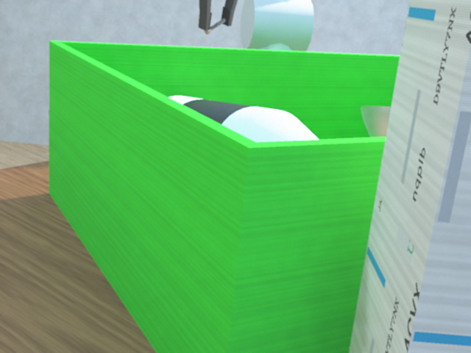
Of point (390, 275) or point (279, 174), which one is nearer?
point (390, 275)

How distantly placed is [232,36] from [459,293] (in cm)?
293.0

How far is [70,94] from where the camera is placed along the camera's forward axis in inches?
15.88

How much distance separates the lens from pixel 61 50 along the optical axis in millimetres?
417

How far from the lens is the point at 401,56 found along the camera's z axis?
19.2 cm

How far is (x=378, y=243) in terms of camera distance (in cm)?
19.9

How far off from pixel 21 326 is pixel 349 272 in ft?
0.55

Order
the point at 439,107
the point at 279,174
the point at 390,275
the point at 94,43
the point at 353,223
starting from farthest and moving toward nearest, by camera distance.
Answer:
the point at 94,43, the point at 353,223, the point at 279,174, the point at 390,275, the point at 439,107

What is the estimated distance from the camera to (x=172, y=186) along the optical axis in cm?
25.9

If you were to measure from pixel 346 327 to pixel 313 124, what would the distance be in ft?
1.15

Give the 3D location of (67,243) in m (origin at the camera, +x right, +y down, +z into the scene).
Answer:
(-0.111, 0.044, 0.398)

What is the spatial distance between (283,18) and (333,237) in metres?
0.42

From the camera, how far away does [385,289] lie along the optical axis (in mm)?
187

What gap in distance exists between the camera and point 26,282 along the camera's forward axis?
1.127 ft

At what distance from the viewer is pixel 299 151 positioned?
0.691ft

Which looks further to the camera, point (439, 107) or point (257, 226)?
point (257, 226)

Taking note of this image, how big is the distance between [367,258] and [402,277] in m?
0.04

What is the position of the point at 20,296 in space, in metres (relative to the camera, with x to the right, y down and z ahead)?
(-0.117, 0.065, 0.328)

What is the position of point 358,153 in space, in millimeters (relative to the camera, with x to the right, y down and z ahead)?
(46, -9, 224)

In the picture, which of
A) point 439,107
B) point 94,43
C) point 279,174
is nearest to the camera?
point 439,107

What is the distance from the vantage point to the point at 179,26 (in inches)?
117.61

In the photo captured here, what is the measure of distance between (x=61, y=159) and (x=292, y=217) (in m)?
0.27
